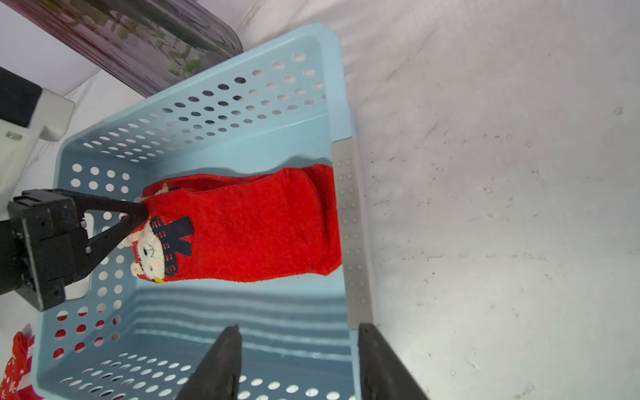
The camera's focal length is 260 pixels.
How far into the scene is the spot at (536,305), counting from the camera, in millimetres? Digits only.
165
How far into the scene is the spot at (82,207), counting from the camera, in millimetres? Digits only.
198
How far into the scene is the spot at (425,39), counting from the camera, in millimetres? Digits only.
205
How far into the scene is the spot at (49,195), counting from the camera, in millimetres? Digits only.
183
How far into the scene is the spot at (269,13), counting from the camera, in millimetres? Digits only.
267
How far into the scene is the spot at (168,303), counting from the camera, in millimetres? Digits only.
271
